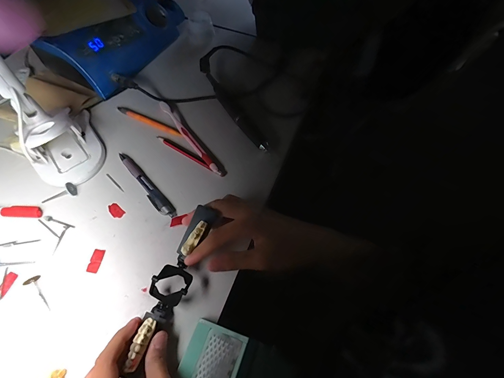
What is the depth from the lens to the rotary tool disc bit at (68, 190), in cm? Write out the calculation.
Edge pixels: (41, 201), (78, 193)
Physical span across the line of sight ~ 5.4 cm
Span in the image = sqrt((78 - 41)**2 + (201 - 193)**2) = 38 px
Focal length ~ 270 px
Distance = focal length * physical span / span in the image = 270 * 5.4 / 38 = 38.4 cm
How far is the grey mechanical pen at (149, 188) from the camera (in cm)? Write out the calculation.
Edge pixels: (118, 153), (173, 217)
Physical span across the line of sight ~ 12.3 cm
Span in the image = sqrt((173 - 118)**2 + (217 - 153)**2) = 84 px
Distance = focal length * physical span / span in the image = 270 * 12.3 / 84 = 39.5 cm
